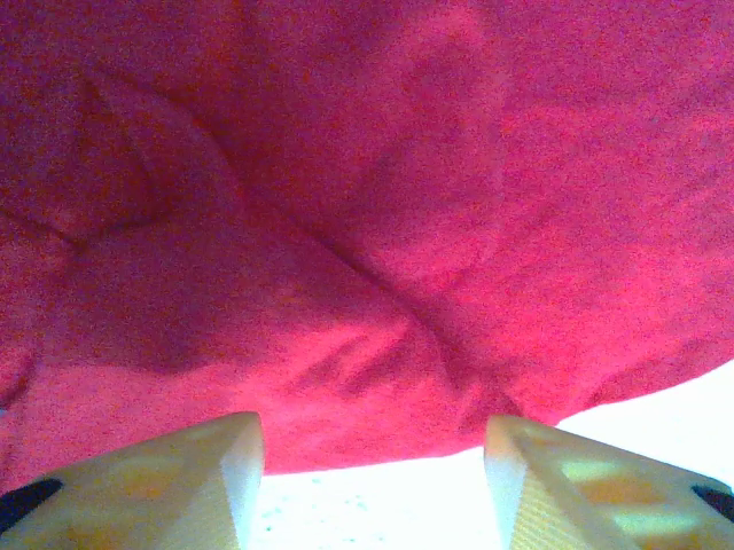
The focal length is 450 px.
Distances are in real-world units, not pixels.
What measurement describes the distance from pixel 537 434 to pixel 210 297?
79 millimetres

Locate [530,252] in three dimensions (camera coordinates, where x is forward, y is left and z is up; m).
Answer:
(0.158, -0.058, 0.008)

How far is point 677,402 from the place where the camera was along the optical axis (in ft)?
0.699

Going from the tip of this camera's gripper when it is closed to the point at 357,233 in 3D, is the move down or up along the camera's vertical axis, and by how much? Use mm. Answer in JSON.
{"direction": "up", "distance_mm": 46}

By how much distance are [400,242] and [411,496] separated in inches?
4.40

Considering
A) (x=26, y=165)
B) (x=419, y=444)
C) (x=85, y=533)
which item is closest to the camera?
(x=85, y=533)

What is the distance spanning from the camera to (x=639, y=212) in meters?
0.167

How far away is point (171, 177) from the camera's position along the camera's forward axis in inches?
4.37

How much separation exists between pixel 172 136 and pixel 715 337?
0.239 metres

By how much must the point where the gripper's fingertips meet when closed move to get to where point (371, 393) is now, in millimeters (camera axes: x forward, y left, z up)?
(31, 0, 1)

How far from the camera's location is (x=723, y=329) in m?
0.205

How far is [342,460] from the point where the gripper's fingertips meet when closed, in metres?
0.057

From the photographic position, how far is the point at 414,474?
179mm

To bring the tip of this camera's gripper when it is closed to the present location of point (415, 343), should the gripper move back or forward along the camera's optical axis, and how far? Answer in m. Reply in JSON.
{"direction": "forward", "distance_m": 0.037}

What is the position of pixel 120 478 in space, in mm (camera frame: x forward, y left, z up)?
(68, 38, -31)

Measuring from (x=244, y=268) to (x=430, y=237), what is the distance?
0.057 meters

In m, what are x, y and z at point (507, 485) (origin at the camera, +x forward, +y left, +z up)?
(0.080, -0.025, -0.038)

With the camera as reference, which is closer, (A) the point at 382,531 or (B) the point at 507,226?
(B) the point at 507,226

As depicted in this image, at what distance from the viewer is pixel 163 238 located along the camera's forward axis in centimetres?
11.0

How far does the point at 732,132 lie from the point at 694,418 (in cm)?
14.0

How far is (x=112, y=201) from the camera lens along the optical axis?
0.360 feet

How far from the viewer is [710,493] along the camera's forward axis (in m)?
0.061

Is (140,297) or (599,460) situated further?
(140,297)

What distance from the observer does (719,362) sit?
0.697 ft

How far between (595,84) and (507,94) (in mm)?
33

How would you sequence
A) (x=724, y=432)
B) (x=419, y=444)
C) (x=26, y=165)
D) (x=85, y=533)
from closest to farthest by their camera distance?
(x=85, y=533)
(x=26, y=165)
(x=419, y=444)
(x=724, y=432)
